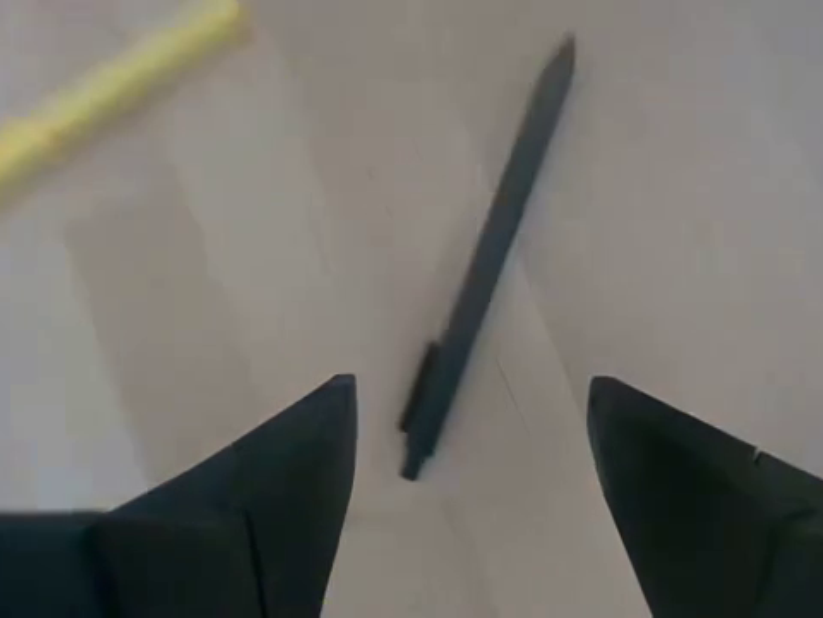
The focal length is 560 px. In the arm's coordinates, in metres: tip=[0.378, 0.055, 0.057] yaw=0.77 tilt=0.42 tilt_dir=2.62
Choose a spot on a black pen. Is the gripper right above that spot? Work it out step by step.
Black pen: pixel (487, 258)
Where the gripper would land: (478, 373)
Offset right in the image ≈ 0.003 m
Offset up in the image ≈ 0.036 m
Image right, in the arm's axes = (cos(yaw), sin(yaw)) = (cos(0.77), sin(0.77)) = (0.718, 0.696)
Image up, in the arm's axes = (-sin(yaw), cos(yaw)) = (-0.696, 0.718)
Move = offset right × image right + offset up × image up = 0.003 × (0.718, 0.696) + 0.036 × (-0.696, 0.718) = (-0.023, 0.028) m
Goal = tip + move = (0.378, 0.055) + (-0.023, 0.028) = (0.355, 0.083) m
Length of the move = √((-0.023)² + 0.028²) = 0.036 m
Lined up (within 0.02 m)? 0.036 ≥ 0.02, so no
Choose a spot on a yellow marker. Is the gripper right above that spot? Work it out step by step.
Yellow marker: pixel (64, 112)
Where the gripper would land: (478, 373)
Offset right in the image ≈ -0.140 m
Offset up in the image ≈ 0.087 m
Image right, in the arm's axes = (cos(yaw), sin(yaw)) = (cos(0.77), sin(0.77)) = (0.718, 0.696)
Image up, in the arm's axes = (-sin(yaw), cos(yaw)) = (-0.696, 0.718)
Move = offset right × image right + offset up × image up = -0.140 × (0.718, 0.696) + 0.087 × (-0.696, 0.718) = (-0.161, -0.035) m
Goal = tip + move = (0.378, 0.055) + (-0.161, -0.035) = (0.217, 0.020) m
Length of the move = √((-0.161)² + (-0.035)²) = 0.165 m
Lined up (within 0.02 m)? 0.165 ≥ 0.02, so no
